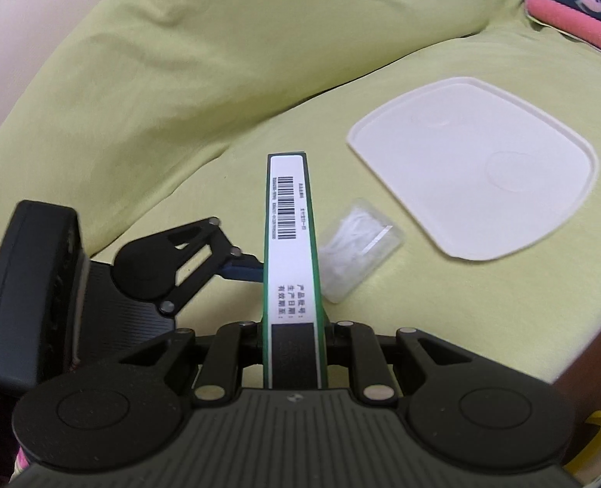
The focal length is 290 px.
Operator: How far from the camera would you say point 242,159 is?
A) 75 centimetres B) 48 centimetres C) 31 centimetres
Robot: B
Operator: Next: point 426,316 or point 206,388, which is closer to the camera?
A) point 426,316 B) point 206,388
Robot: B
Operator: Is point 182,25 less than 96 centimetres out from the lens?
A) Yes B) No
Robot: A
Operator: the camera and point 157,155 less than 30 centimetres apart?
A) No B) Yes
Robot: A
